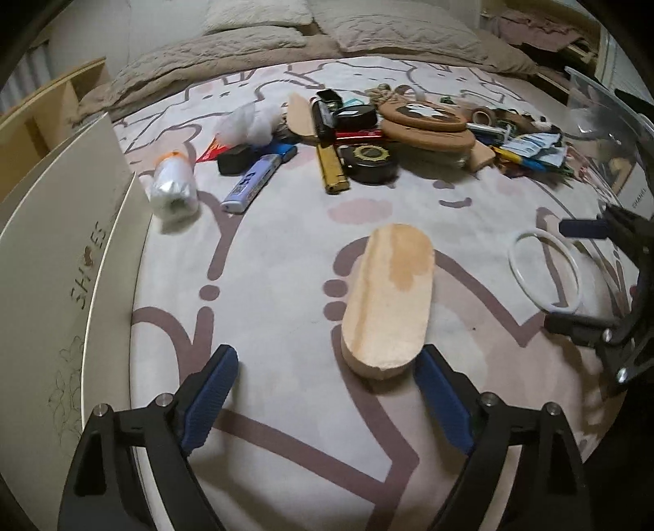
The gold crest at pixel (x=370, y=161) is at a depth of 0.189m.
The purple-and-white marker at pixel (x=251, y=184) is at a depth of 0.192m.
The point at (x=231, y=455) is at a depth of 0.093m.
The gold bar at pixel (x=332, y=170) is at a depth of 0.199m.
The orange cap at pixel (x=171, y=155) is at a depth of 0.193m.
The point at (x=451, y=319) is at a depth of 0.128m.
